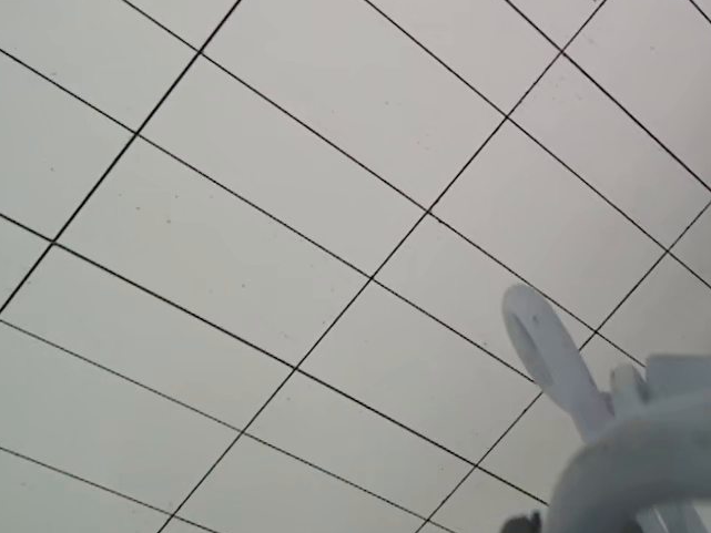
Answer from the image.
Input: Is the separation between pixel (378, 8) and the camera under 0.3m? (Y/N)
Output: N
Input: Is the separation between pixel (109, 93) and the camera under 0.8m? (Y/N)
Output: Y
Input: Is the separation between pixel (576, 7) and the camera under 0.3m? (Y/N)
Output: N
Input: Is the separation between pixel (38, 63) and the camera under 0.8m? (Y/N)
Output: Y
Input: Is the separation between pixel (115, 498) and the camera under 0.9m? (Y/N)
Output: Y
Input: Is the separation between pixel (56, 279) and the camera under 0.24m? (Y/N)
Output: N
